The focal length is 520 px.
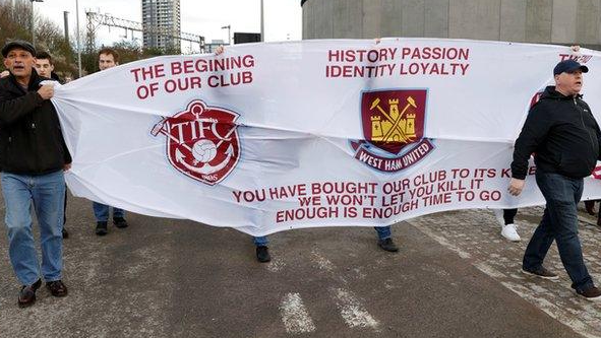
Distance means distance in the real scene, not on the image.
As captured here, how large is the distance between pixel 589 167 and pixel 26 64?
462cm

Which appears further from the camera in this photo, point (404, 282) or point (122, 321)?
point (404, 282)

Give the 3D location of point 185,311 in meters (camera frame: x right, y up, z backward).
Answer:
(-0.90, -1.11, -4.04)

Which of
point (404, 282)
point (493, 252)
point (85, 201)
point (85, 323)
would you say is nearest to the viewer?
point (85, 323)

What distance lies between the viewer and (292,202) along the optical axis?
4966 millimetres

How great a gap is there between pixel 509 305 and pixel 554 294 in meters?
0.52

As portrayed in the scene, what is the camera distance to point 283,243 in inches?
229

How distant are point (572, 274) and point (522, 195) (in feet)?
4.36

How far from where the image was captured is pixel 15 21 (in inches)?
1418

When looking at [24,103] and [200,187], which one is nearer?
[24,103]

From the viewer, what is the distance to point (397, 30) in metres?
33.1

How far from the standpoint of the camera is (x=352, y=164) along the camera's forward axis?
501 cm

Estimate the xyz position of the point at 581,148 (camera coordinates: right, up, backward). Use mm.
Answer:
(2299, 167, -4231)

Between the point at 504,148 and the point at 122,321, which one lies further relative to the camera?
the point at 504,148

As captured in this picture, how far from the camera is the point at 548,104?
171 inches

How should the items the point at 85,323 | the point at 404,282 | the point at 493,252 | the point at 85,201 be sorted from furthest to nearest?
the point at 85,201 > the point at 493,252 > the point at 404,282 > the point at 85,323

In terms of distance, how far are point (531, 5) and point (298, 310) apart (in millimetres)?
29330

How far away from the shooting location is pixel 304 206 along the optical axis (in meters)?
4.98

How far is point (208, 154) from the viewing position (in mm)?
4807

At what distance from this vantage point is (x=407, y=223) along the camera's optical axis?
21.9 feet

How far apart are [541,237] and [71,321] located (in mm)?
4036

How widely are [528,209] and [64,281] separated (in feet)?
20.1

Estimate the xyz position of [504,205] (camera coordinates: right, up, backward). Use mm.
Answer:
(2141, -384, -5416)
